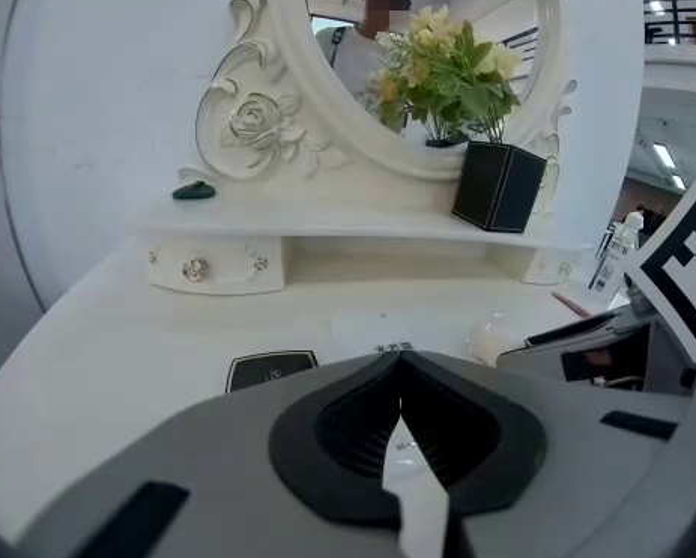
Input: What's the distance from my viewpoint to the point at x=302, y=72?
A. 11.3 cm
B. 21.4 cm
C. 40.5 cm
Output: B
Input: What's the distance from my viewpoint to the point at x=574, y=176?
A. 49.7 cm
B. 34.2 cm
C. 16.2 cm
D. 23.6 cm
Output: B
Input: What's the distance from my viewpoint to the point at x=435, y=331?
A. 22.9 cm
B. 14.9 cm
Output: A
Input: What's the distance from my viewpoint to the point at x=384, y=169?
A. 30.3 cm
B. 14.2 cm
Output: A
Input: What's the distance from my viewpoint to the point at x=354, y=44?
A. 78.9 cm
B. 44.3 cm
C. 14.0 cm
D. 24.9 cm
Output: D
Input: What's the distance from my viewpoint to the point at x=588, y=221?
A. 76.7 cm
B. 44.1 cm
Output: B
